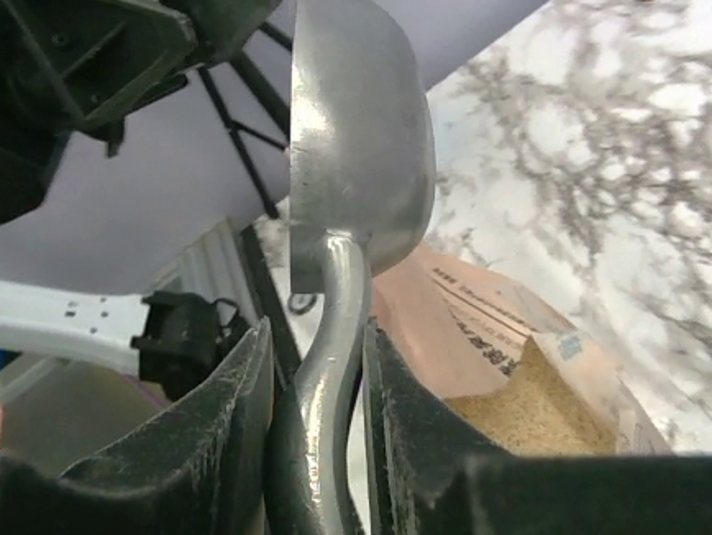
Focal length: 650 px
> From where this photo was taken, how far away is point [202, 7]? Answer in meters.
0.306
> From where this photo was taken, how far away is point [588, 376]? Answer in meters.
0.303
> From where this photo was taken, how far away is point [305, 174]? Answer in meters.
0.157
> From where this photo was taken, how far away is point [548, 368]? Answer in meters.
0.323
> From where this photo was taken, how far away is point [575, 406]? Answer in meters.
0.308
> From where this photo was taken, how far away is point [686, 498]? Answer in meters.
0.033
